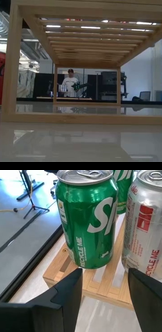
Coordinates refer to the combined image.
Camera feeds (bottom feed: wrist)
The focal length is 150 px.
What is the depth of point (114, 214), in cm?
15.7
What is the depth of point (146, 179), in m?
0.12
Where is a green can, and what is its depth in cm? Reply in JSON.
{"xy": [86, 216], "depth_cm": 14.3}
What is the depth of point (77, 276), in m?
0.09
